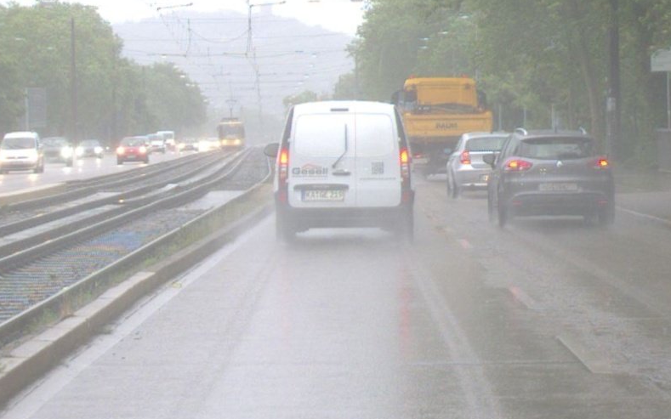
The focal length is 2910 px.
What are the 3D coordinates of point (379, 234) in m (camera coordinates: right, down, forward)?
(0.54, 0.30, 35.58)

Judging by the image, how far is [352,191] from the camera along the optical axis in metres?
35.4

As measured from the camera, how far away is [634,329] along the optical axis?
20984 mm

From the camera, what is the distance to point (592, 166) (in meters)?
42.1

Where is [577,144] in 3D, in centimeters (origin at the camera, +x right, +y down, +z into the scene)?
(352, -94, 4243)

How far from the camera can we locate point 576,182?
42019 mm

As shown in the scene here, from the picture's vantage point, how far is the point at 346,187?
35456 millimetres

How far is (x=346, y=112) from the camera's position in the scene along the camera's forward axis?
35545 millimetres

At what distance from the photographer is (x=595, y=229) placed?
42009 millimetres

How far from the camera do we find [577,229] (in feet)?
138

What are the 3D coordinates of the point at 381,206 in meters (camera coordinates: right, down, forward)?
(0.56, -0.04, 35.50)

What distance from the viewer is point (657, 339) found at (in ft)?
65.2
